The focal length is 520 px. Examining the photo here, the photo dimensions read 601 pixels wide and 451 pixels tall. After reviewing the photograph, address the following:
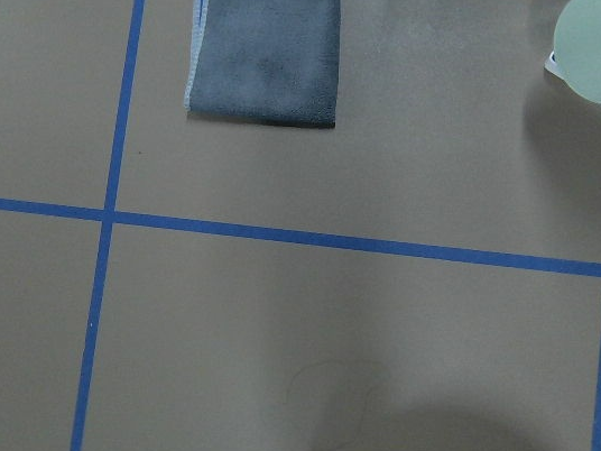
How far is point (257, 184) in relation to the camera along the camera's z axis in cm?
42.4

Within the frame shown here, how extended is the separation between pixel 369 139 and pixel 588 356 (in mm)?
228

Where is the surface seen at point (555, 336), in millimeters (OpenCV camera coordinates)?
(188, 82, 382)

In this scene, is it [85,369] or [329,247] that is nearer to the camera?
[329,247]

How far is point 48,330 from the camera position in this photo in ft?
1.47

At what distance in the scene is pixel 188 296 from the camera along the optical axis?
1.407 ft

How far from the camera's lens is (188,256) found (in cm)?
43.0

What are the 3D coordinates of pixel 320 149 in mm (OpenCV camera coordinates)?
(16, -61, 417)

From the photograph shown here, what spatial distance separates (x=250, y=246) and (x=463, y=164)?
18.0cm

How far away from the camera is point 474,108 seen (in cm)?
40.0

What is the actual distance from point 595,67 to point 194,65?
291 millimetres

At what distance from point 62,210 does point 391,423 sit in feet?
1.07

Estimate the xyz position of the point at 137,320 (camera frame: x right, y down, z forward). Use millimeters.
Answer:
(-137, 80, 435)

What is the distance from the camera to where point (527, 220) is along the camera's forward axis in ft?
1.28

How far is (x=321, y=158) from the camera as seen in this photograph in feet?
1.37

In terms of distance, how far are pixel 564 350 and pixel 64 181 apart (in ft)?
1.40

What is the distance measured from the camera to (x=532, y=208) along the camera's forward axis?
0.39 meters

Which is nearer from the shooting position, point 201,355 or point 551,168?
point 551,168

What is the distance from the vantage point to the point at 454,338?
1.292 feet

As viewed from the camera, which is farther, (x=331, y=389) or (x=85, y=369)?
(x=85, y=369)

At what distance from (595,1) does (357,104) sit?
17.5cm
